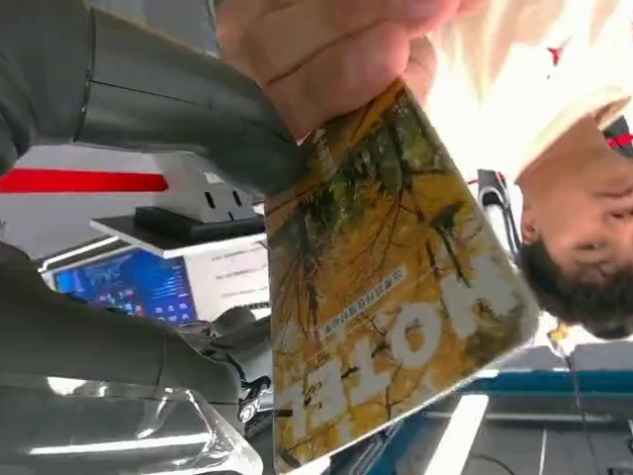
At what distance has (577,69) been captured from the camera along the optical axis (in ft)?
2.100

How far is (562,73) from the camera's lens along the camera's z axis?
63.4cm

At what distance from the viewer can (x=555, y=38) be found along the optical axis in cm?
60.3

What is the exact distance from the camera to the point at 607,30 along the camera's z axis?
2.077 ft

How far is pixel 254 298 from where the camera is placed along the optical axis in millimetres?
5412

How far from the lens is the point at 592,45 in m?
0.633

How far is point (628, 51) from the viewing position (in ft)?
2.194

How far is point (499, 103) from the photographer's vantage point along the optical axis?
0.627 metres
